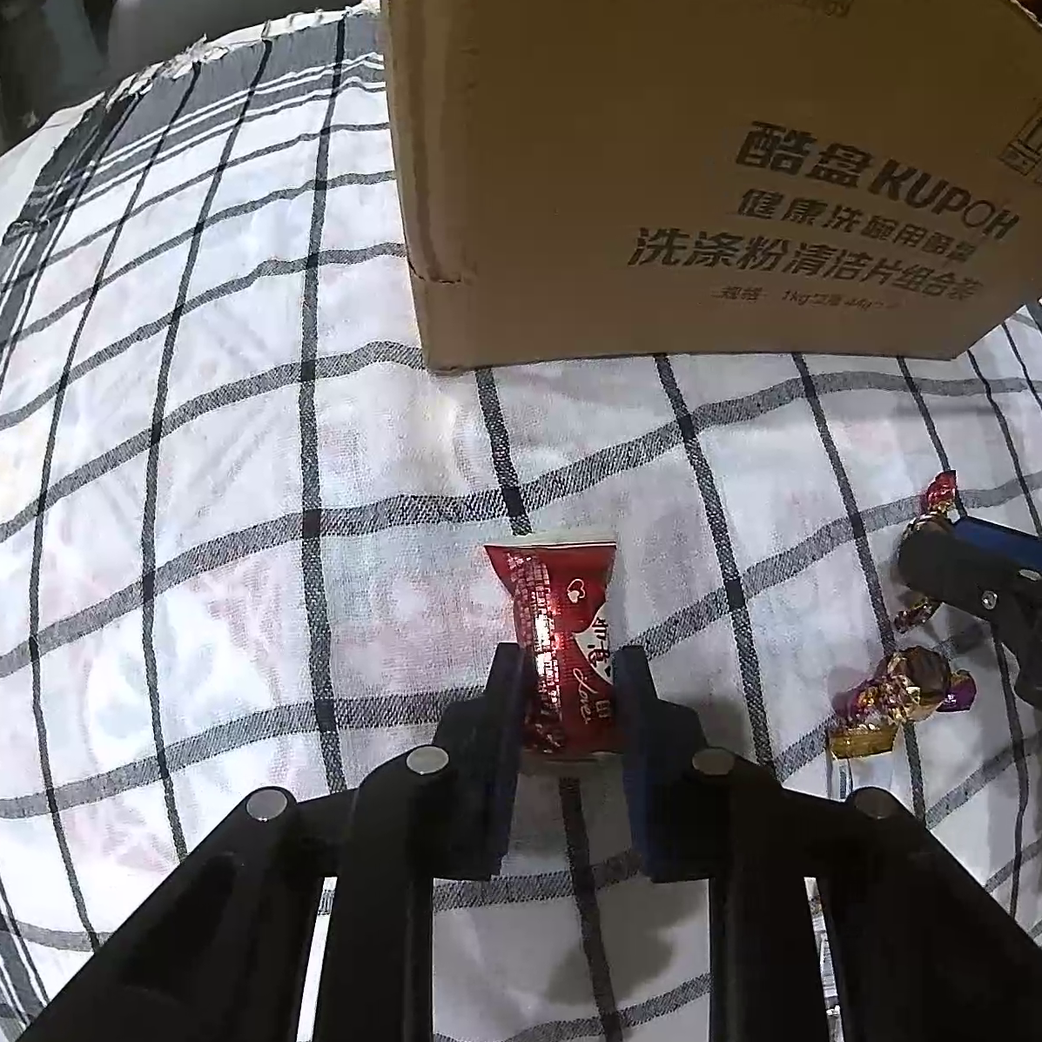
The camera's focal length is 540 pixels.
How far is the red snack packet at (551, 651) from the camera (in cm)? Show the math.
True span ≈ 5.0 cm
Edge pixels: (550, 542), (552, 754)
Span in pixels = √((552 - 550)² + (754 - 542)²) = 212 px
Depth = focal length × true span / span in pixels = 540 × 5.0 / 212 = 12.7 cm
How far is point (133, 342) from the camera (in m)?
0.146
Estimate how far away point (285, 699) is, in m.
0.122
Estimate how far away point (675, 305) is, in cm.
14.0
